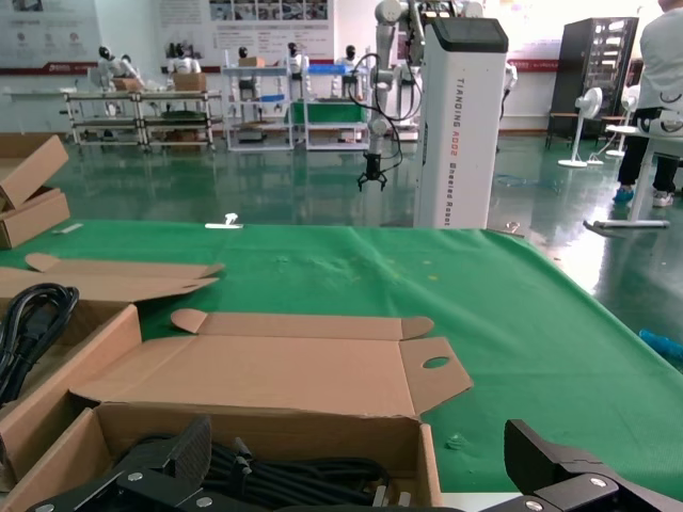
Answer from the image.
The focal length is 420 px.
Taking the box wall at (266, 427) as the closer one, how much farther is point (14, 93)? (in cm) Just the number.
590.7
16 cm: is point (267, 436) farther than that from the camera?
Yes.
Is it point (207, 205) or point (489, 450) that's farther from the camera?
point (207, 205)
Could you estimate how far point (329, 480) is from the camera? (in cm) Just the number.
28.5
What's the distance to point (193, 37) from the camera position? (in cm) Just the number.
621.5
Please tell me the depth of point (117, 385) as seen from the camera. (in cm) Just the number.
34.0
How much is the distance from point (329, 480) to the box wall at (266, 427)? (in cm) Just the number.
5.7
